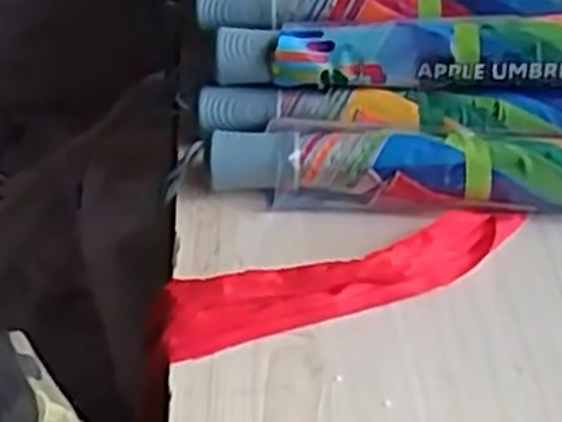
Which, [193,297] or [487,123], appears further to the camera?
[487,123]

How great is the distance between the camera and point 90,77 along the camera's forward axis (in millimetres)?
978

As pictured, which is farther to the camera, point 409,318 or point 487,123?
point 487,123

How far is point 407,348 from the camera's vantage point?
49.9 cm

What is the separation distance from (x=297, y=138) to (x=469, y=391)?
0.184 m

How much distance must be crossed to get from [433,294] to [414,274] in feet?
0.061

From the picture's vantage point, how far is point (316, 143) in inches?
21.75

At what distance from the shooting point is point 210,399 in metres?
0.481

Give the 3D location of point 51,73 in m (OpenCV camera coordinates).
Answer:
(-0.256, -0.153, 0.988)

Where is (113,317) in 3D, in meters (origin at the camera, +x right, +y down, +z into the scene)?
(-0.160, 0.101, 0.867)

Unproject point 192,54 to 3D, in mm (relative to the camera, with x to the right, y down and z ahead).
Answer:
(-62, -109, 617)

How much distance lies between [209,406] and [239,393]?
0.056ft

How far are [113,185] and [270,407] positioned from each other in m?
0.497

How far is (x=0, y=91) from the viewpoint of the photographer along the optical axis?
1055 millimetres

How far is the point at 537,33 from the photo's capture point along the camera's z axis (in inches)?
21.91

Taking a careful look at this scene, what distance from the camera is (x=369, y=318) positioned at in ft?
1.679

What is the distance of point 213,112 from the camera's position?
573 millimetres

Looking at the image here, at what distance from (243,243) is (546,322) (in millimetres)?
179

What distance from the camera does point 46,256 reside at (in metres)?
0.938

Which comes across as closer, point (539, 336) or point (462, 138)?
point (539, 336)

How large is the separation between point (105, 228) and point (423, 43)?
1.506ft
